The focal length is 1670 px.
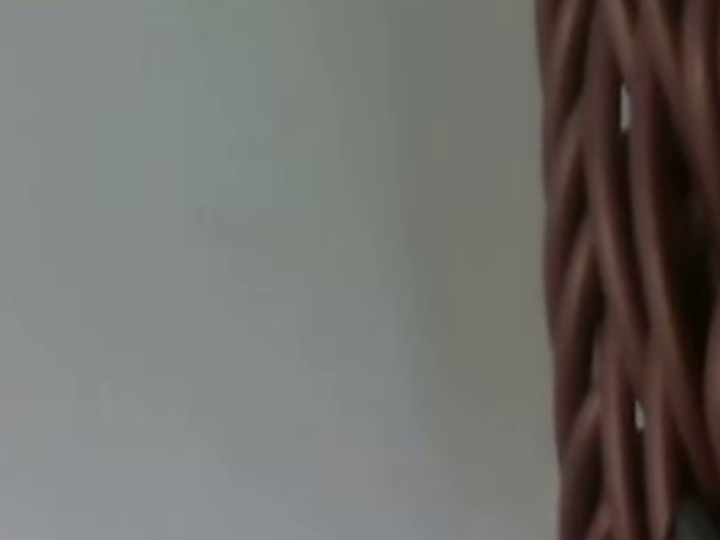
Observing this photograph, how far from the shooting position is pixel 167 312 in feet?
0.953

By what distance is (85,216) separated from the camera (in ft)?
0.929

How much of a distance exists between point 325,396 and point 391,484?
2.1 cm

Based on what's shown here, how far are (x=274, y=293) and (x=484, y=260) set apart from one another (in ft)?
0.147

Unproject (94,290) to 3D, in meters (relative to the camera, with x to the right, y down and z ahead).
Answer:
(-0.045, 0.004, 0.284)

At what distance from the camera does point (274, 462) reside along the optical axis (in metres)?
0.300

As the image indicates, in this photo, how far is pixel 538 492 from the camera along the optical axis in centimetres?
32.7

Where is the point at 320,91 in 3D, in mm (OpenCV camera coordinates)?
(-7, -33, 305)

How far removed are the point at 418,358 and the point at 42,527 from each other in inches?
3.06

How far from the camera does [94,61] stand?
11.18 inches

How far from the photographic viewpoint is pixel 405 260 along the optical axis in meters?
0.314

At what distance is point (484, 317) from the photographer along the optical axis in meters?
0.322

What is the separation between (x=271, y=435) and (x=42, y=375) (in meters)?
0.044

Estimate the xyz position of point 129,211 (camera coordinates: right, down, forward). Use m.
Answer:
(-0.040, -0.010, 0.287)

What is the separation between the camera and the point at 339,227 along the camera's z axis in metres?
0.307

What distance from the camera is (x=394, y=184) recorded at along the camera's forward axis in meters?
0.313
